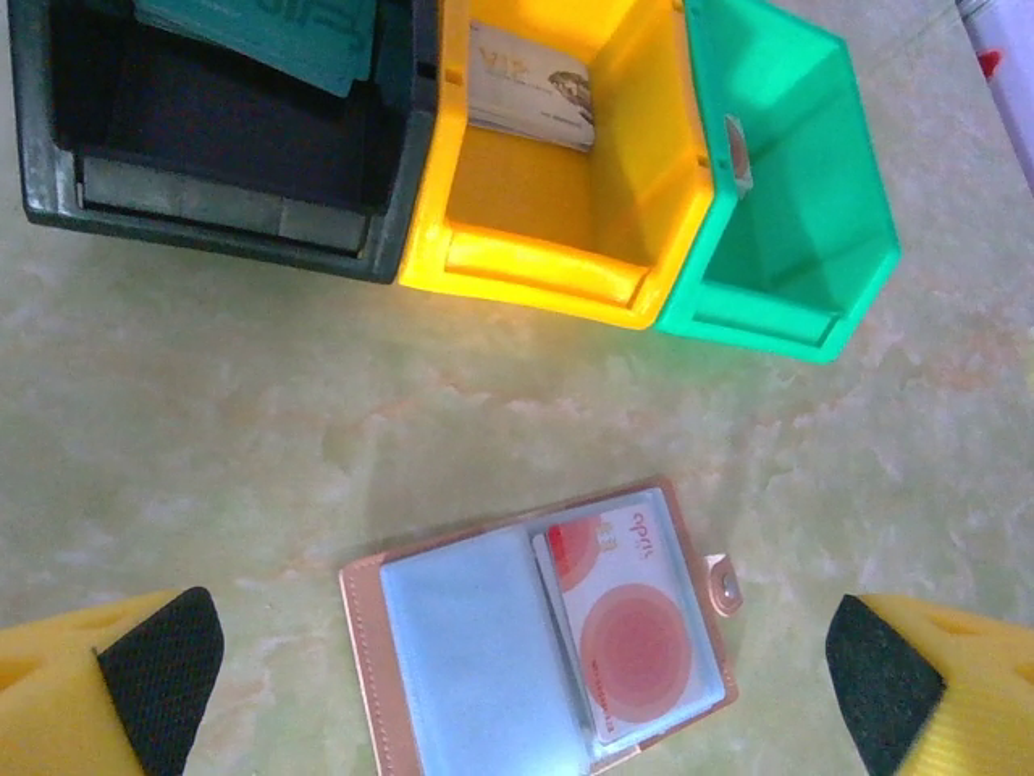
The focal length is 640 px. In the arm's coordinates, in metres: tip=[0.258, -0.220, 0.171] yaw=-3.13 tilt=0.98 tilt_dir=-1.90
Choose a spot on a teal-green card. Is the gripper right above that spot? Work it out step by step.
Teal-green card: pixel (269, 33)
Spot straight below the gripper: (329, 618)
Error right in the picture ≈ -0.060 m
Error up in the picture ≈ 0.238 m
Picture right, in the arm's axes = (cos(yaw), sin(yaw)) = (cos(-3.13), sin(-3.13)) = (-1.000, -0.012)
Picture up, in the arm's axes = (-sin(yaw), cos(yaw)) = (0.012, -1.000)
Move = error right * picture right + error up * picture up = -0.060 * (-1.000, -0.012) + 0.238 * (0.012, -1.000) = (0.063, -0.237) m
Goal = tip + move = (0.258, -0.220) + (0.063, -0.237) = (0.321, -0.457) m
Distance to move = sqrt(0.063^2 + (-0.237)^2) = 0.245 m
Lined up (within 0.02 m)? 0.245 >= 0.02, so no
